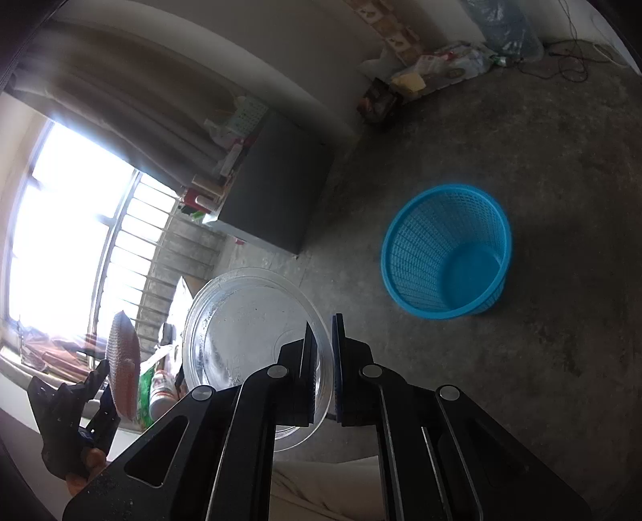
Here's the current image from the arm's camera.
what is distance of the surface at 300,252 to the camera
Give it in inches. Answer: ~44.4 inches
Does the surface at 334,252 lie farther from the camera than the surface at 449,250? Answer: Yep
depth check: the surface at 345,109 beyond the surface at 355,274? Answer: Yep
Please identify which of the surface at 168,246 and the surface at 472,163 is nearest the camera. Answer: The surface at 472,163
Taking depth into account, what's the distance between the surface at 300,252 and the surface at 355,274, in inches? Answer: ~14.5 inches
